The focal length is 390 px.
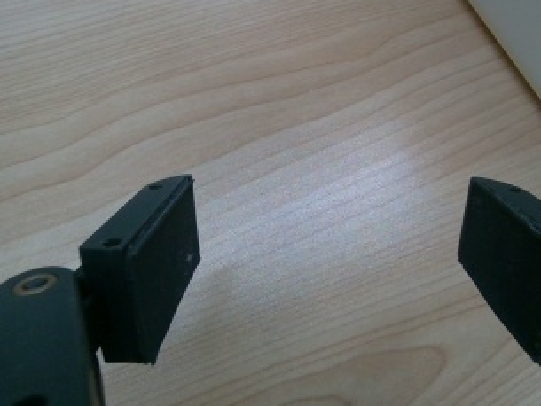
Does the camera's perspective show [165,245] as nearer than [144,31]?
Yes

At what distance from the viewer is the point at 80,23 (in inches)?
6.80

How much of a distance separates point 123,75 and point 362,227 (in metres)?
0.12

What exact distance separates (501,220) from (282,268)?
72mm

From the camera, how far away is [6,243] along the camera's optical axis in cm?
13.6

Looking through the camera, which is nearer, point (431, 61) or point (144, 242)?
point (144, 242)

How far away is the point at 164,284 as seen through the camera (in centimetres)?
8.7

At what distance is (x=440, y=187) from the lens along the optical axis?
5.79 inches

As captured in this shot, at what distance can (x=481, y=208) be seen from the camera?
92 mm

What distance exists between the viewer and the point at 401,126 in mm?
157

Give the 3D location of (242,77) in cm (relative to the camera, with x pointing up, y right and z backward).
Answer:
(5.3, -1.2, -16.4)

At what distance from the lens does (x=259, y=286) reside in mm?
132

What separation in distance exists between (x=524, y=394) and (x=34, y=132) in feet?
0.65

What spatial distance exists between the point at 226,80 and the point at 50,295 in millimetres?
117

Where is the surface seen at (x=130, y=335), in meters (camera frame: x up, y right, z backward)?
(-0.026, -0.027, -0.076)

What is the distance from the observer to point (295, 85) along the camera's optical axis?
163 millimetres

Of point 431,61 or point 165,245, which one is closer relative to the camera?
point 165,245

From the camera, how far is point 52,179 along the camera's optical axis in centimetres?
14.5

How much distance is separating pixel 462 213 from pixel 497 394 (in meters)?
0.06

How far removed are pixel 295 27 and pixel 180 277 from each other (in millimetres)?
132

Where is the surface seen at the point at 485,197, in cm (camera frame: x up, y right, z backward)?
(0.1, 5.3, -9.0)
